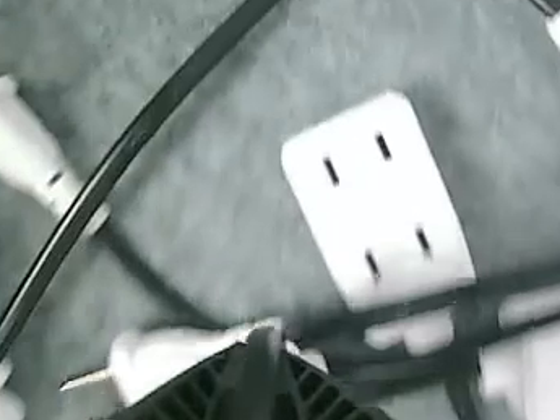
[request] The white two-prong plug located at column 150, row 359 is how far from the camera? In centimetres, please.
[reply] 16.7 centimetres
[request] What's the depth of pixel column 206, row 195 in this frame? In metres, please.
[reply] 0.177 metres
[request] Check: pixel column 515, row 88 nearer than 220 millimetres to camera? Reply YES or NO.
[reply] YES
